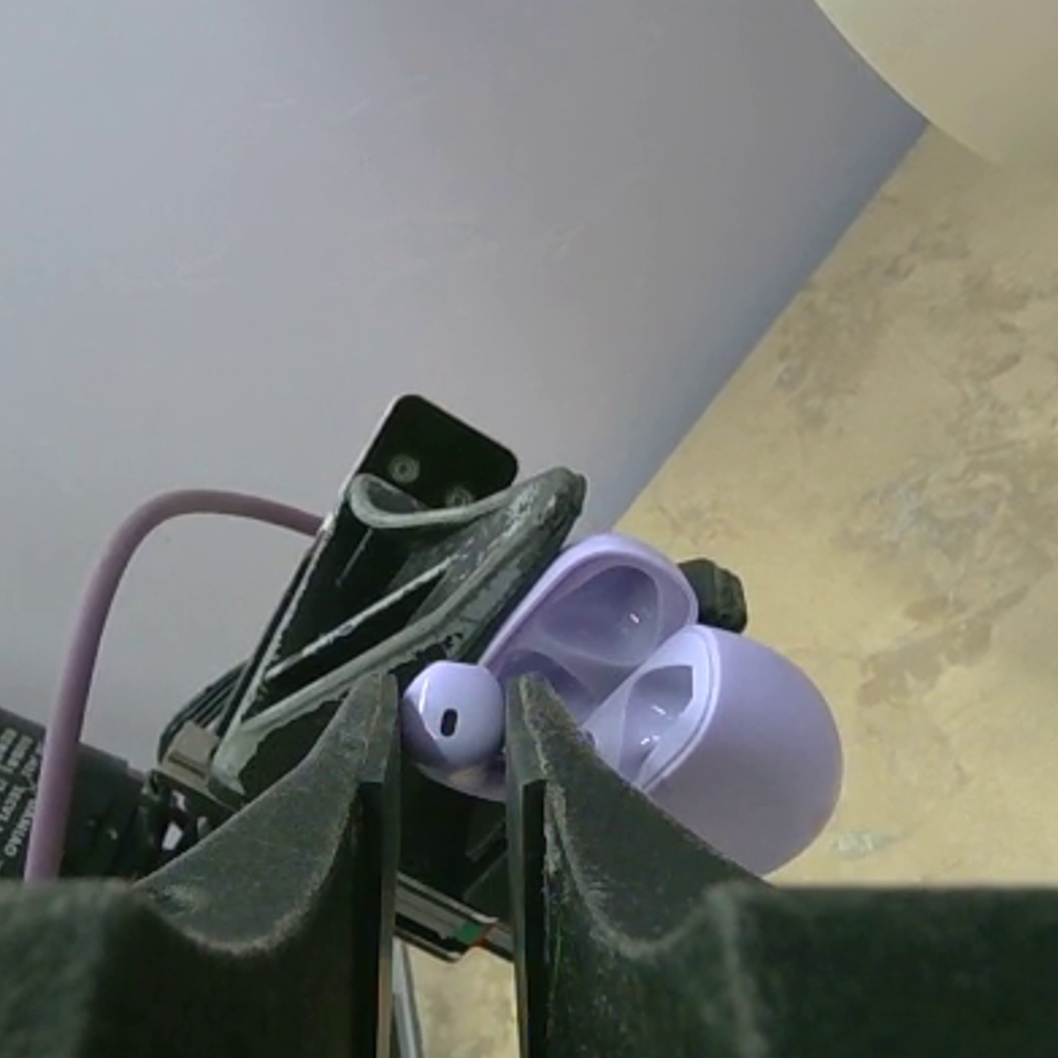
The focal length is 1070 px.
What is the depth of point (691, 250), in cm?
65.9
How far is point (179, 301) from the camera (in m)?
0.632
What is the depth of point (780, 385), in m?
0.598
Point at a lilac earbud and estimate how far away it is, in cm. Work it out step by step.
Position in the image: (455, 704)
Edge pixels: (453, 664), (453, 772)
Apparent size = 772 - 664 = 108 px
Actual size: about 1.5 cm
Depth = focal length * actual size / apparent size = 1070 * 1.5 / 108 = 14.9 cm
